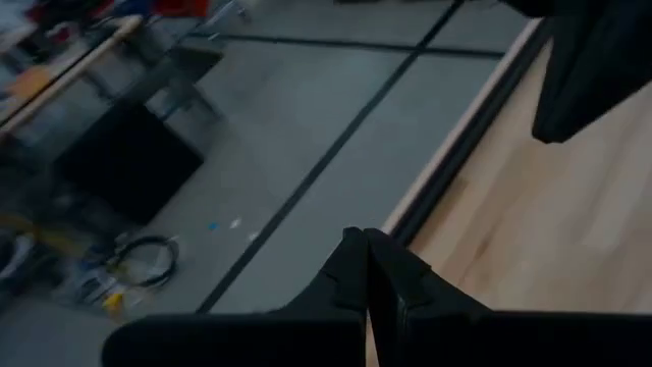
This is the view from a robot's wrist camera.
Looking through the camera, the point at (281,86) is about 246 centimetres away.
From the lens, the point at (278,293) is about 144 centimetres away.
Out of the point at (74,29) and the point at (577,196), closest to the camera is the point at (577,196).
